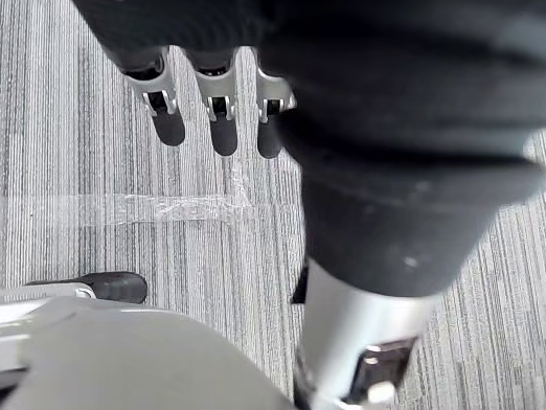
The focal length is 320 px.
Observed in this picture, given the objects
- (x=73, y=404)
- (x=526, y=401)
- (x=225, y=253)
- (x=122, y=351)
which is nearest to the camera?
(x=73, y=404)

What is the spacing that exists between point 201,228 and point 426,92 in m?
0.57

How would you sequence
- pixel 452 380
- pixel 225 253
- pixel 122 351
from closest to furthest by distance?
pixel 122 351, pixel 225 253, pixel 452 380

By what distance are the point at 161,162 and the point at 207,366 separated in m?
0.51

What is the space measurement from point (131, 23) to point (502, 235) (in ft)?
3.90

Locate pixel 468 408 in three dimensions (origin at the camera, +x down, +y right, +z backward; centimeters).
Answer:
(51.3, 49.1, -81.4)

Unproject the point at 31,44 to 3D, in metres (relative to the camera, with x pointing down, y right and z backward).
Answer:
(-0.271, -0.407, -0.522)

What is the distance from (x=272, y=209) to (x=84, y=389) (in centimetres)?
55.5

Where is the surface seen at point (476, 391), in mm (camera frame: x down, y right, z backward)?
(483, 526, -836)

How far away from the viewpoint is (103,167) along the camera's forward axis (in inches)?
21.13

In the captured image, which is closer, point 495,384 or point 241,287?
point 241,287

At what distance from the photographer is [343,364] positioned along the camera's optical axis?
0.08m

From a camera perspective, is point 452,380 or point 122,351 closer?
point 122,351

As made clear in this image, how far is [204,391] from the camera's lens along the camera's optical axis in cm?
10.6

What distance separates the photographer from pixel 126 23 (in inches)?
2.79

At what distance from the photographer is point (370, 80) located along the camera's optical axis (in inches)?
1.80

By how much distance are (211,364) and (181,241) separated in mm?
468

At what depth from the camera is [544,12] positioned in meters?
0.04

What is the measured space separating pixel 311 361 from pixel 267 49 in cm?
8.0

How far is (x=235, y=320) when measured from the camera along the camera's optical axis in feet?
1.94

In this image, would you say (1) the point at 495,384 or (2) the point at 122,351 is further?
(1) the point at 495,384

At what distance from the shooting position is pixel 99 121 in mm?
544

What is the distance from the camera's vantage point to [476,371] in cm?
84.7
